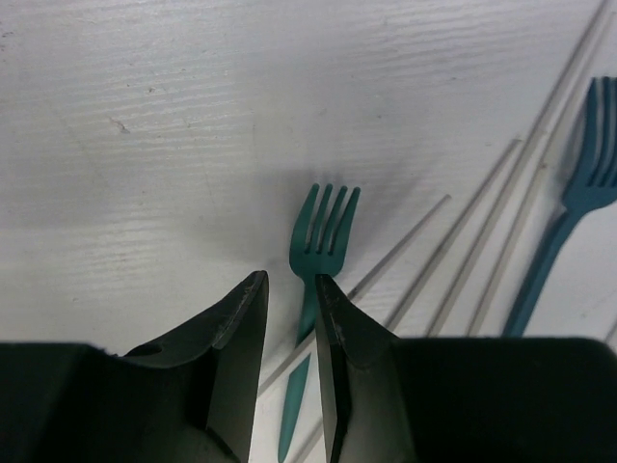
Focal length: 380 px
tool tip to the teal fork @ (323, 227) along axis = 15 millimetres
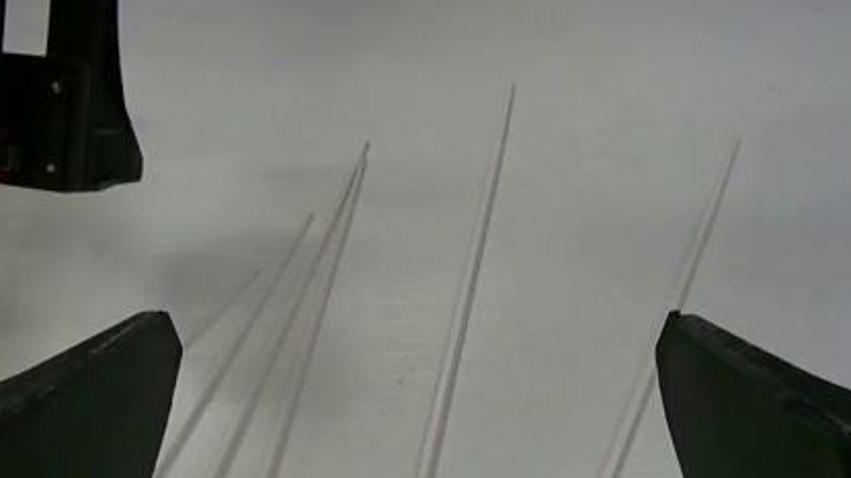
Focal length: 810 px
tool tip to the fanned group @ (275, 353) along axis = 147 millimetres
